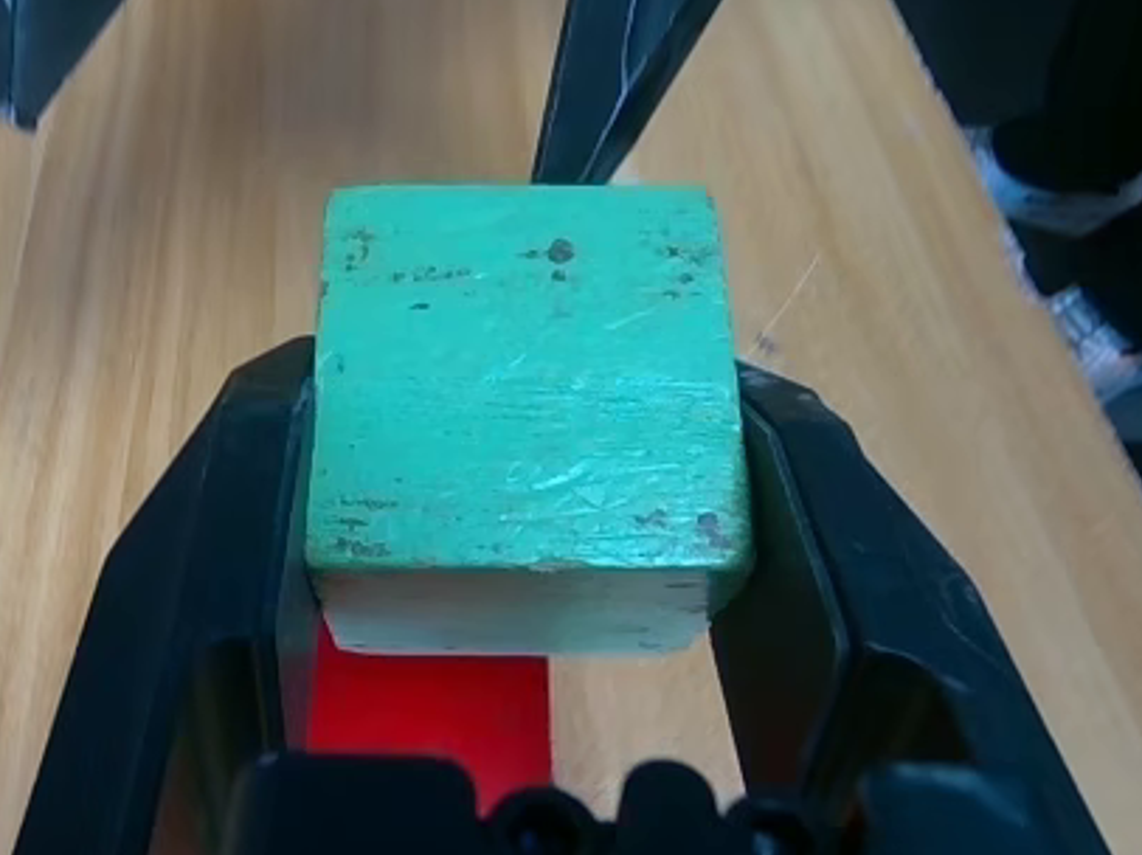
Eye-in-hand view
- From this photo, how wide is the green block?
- Close to 0.041 metres.
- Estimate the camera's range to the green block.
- I'd say 0.105 metres.
